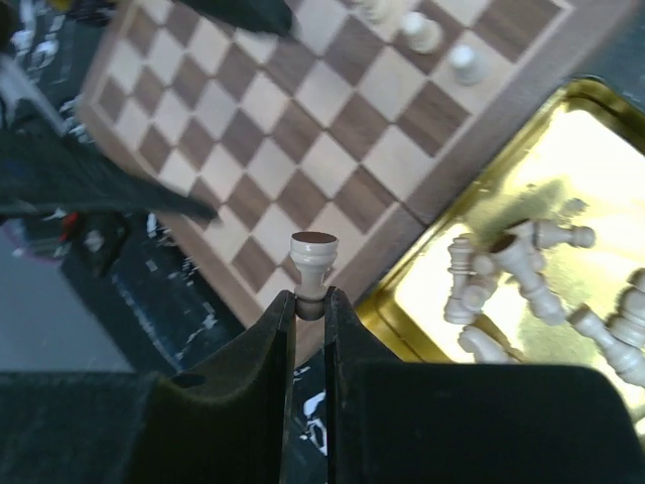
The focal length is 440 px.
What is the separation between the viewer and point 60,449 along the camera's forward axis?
3.0 centimetres

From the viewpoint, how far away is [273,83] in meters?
0.276

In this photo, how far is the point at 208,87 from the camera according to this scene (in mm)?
302

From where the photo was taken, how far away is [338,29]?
0.822ft

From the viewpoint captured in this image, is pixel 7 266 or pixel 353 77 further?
pixel 7 266

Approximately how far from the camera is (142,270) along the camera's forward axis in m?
0.400

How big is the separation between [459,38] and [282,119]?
0.369ft

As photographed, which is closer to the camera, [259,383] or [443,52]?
[259,383]

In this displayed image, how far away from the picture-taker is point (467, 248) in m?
0.237

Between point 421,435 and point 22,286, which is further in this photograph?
point 22,286

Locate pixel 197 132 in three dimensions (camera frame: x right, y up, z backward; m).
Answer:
(-0.089, 0.077, -0.312)

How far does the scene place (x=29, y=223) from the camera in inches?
18.64

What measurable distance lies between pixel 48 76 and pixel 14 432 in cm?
50.1

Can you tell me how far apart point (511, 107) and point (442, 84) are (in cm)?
3.7

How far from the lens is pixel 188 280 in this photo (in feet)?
1.225

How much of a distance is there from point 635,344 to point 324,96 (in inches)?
8.23

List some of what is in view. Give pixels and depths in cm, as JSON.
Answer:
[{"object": "gold tray", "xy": [611, 171], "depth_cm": 21.2}, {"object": "board", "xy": [308, 132], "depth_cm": 26.8}]

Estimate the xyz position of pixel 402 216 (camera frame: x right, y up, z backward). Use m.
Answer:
(0.045, 0.014, -0.246)
